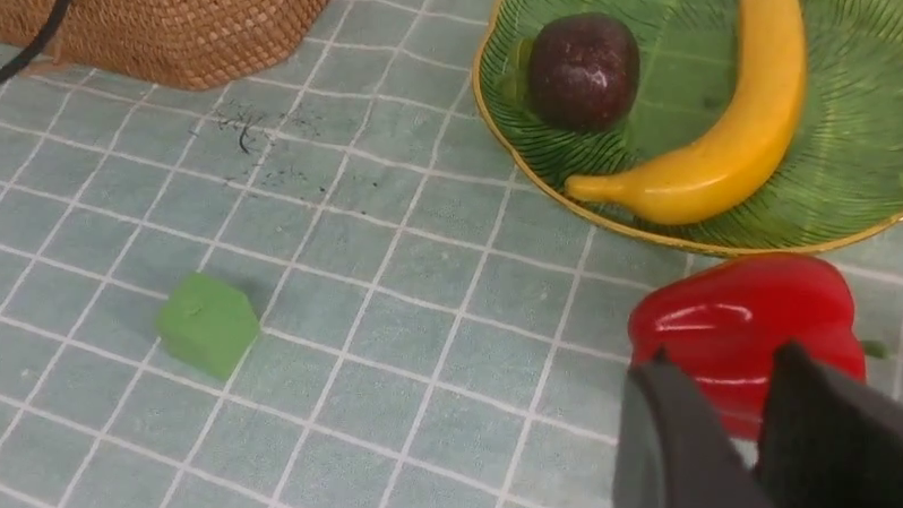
- Would denying that the pepper at (742, 318) is to the left of the green block at (208, 320) be a mistake?
- No
- If something is placed just right of the pepper at (742, 318) in the picture, is it on the side of the pepper at (742, 318) that faces the green block at (208, 320)?
- No
